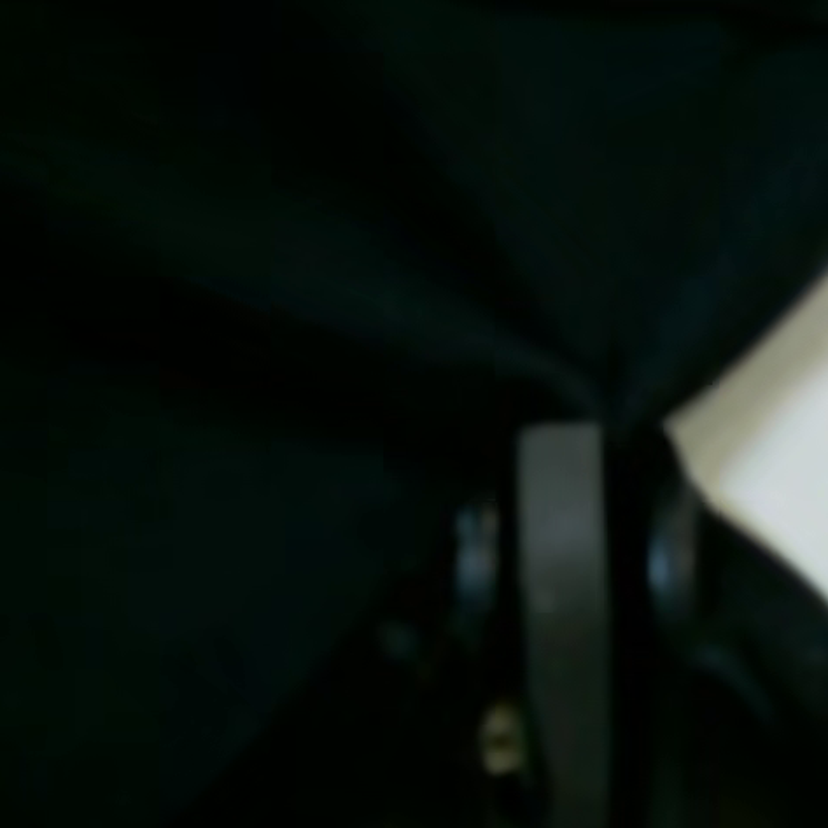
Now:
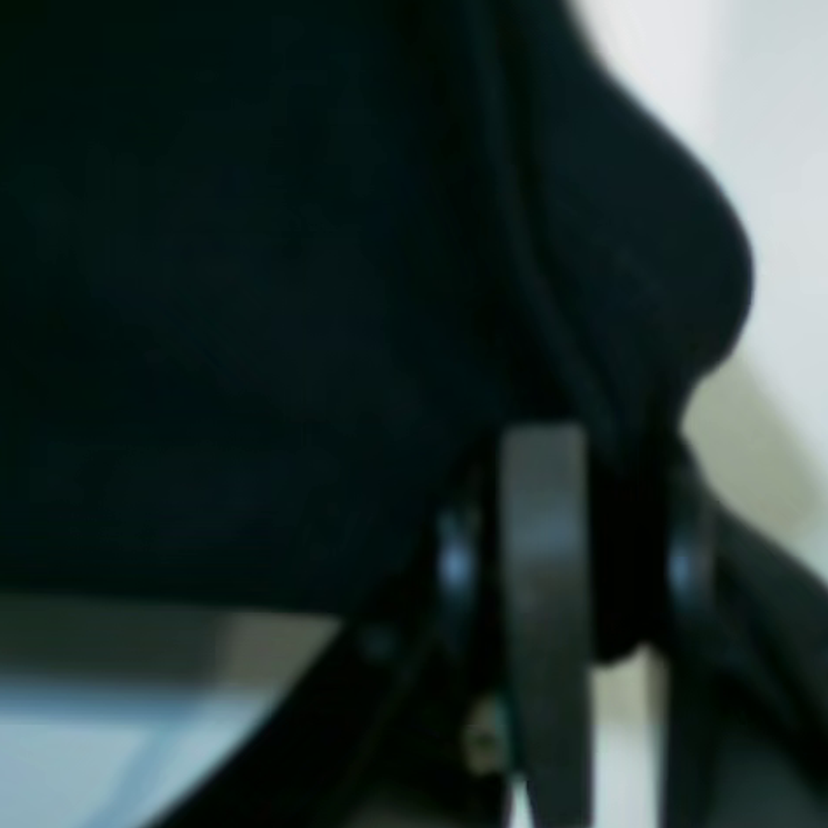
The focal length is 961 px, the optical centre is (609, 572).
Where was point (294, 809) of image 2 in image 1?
on the gripper
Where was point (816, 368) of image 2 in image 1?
out of view
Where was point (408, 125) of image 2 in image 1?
out of view
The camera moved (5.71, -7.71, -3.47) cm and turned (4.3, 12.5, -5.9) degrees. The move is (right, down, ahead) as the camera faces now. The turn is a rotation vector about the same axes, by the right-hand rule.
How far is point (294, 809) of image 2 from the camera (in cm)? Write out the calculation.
In image 1: it moves with the camera, so can't triangulate
Estimated depth ≈ 6.5 cm
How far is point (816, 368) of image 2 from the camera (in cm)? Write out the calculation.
In image 1: out of view, so can't triangulate
Estimated depth ≈ 18.4 cm
